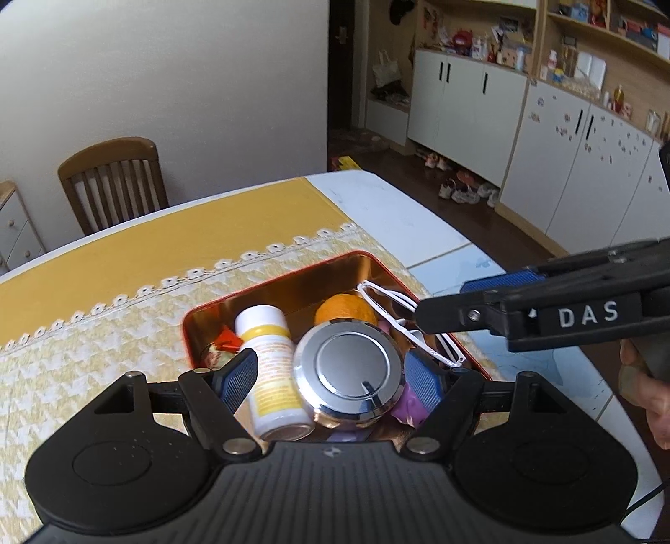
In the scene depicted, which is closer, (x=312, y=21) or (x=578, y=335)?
(x=578, y=335)

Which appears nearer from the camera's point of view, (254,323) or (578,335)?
(578,335)

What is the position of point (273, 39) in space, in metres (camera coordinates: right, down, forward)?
(-0.211, -0.862, 0.872)

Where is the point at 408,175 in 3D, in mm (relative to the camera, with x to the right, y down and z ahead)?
(586, -799, 2260)

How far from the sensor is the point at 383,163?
93.76 inches

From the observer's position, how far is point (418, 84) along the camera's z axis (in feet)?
6.642

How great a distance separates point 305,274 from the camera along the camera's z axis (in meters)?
0.281

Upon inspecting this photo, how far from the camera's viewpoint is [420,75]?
1964mm

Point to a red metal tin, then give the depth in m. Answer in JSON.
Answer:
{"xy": [191, 335], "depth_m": 0.237}

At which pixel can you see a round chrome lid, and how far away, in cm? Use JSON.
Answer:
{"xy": [348, 368], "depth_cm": 19.6}

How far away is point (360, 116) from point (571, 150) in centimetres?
204.8

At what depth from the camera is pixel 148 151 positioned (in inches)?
29.48

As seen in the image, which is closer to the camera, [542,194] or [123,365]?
[123,365]

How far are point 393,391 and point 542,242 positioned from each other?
1958 millimetres

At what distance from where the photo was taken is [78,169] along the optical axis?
756 mm

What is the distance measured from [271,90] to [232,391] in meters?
1.183

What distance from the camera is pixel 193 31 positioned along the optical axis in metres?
0.719

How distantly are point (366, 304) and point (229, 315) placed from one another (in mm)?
119

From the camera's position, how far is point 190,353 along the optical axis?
8.30 inches
